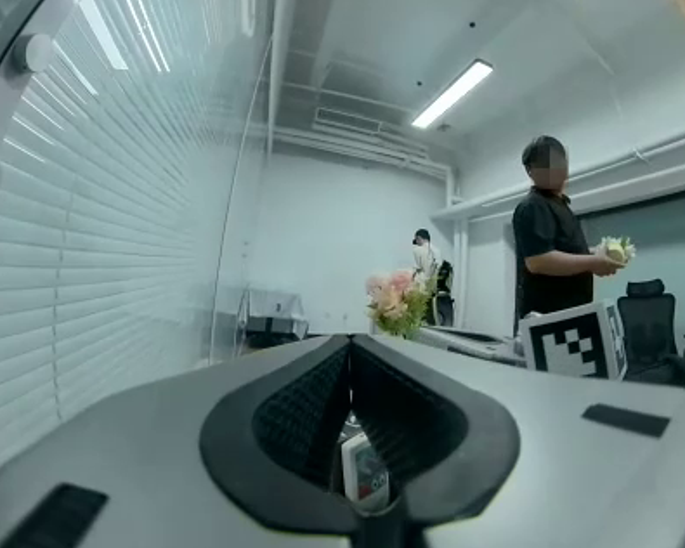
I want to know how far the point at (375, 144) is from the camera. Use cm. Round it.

342 cm

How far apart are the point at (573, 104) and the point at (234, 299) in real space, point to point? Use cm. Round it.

408 cm

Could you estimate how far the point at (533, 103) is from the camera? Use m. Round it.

2.45 m

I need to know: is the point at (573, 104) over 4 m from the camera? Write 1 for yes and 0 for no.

0

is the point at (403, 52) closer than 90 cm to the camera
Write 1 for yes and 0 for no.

0

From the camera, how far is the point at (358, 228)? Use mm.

3875 mm

